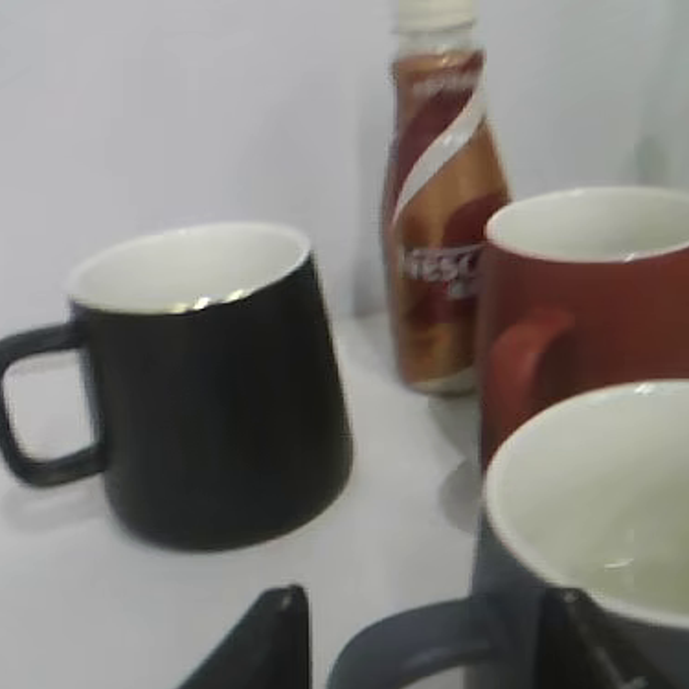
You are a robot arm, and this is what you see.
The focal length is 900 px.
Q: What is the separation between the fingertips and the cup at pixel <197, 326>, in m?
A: 0.170 metres
